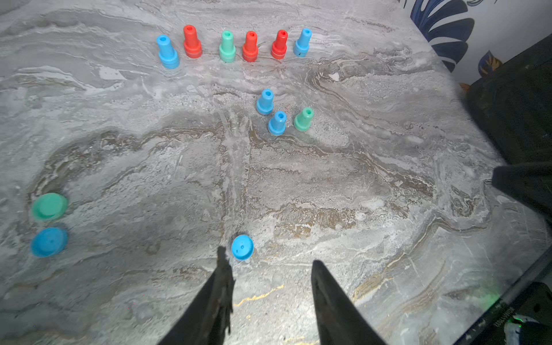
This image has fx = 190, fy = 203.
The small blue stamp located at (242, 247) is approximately 0.027 meters in width.
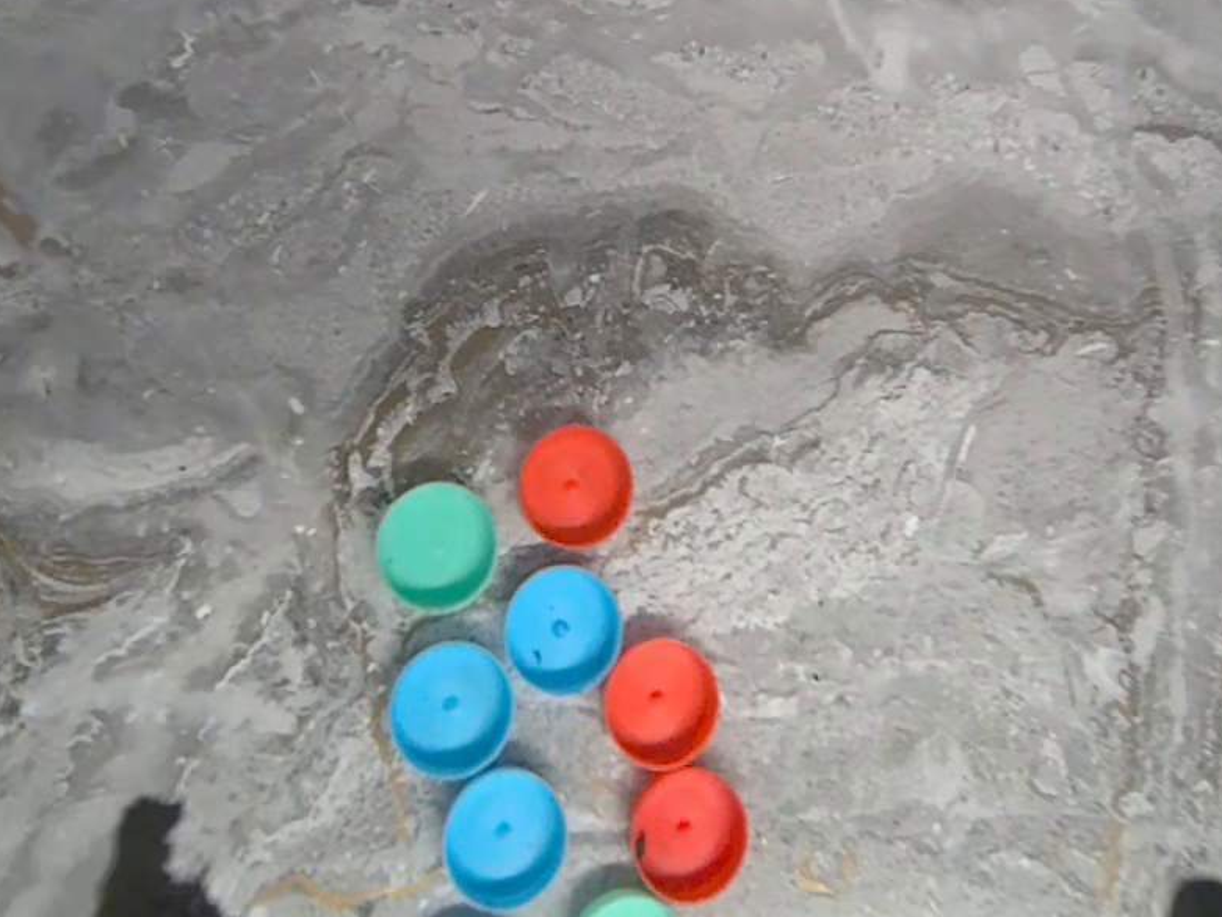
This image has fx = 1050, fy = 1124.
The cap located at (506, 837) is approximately 0.026 meters in width.
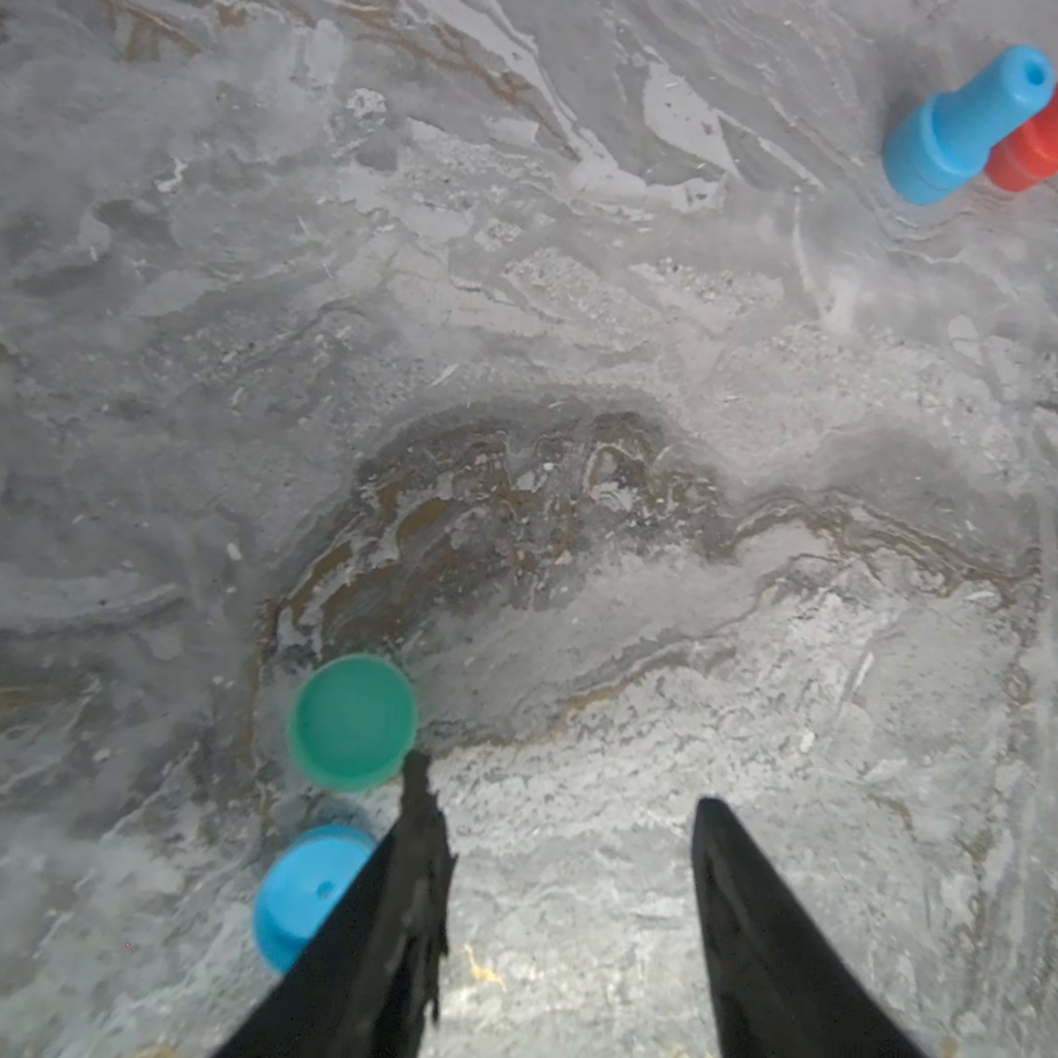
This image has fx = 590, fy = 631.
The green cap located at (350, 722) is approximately 0.026 meters in width.
